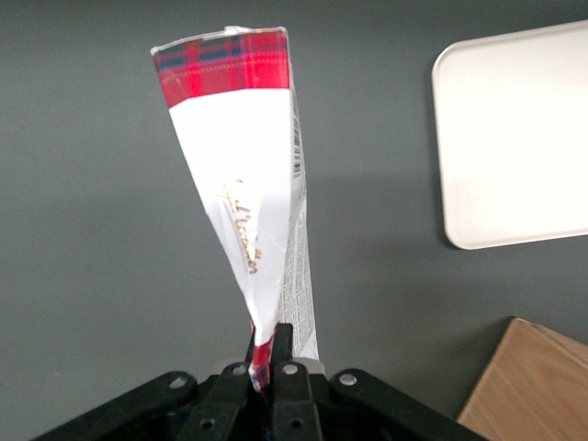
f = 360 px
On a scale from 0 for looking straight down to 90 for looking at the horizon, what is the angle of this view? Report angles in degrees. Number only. 9
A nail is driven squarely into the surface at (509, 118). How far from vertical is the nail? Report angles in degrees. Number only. 0
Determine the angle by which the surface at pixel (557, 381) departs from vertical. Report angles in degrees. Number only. 2
